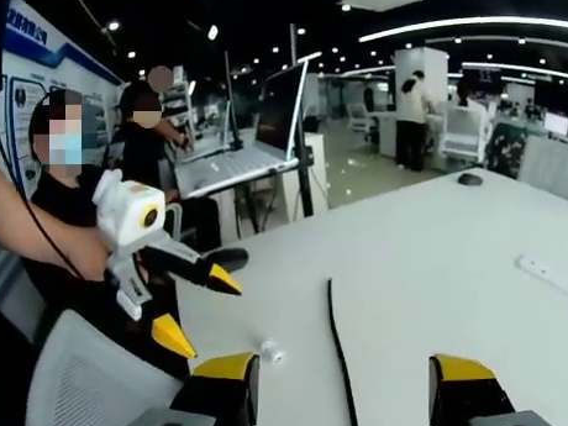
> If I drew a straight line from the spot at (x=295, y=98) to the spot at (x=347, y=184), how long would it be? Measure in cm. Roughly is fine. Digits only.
263
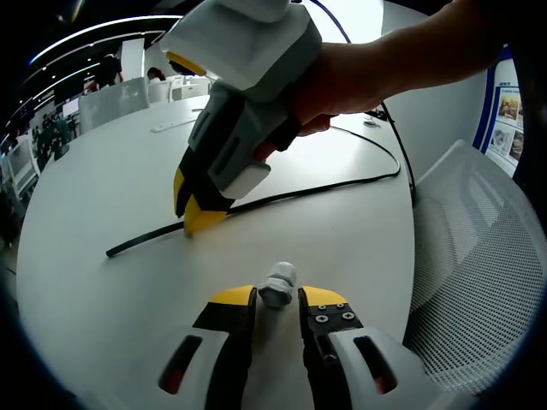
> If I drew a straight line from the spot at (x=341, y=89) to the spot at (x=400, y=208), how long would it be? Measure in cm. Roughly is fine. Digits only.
23
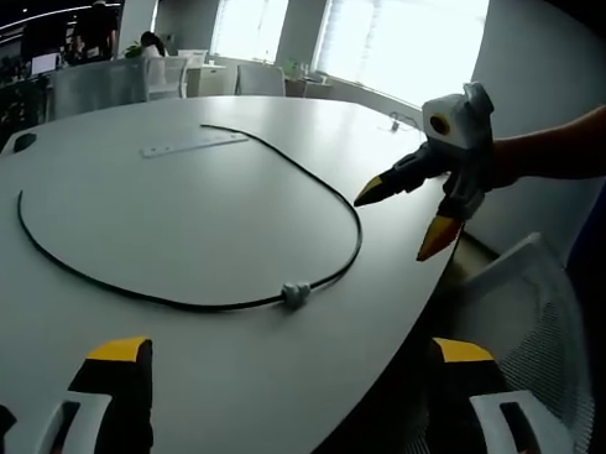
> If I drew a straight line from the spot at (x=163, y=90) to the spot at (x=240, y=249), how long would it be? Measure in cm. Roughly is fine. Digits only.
280
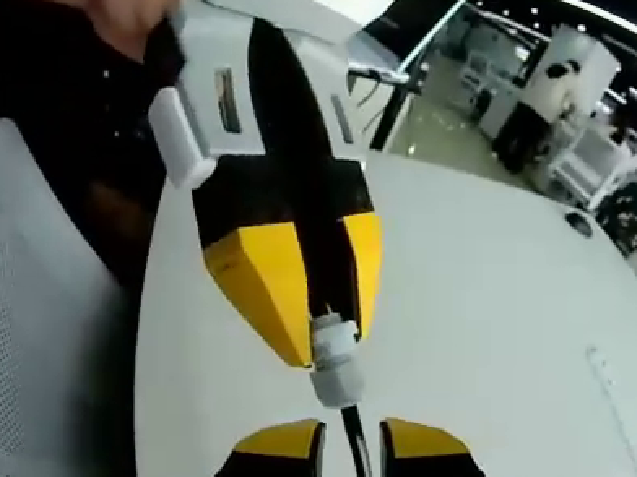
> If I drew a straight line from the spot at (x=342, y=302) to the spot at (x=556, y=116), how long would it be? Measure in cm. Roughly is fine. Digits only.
366
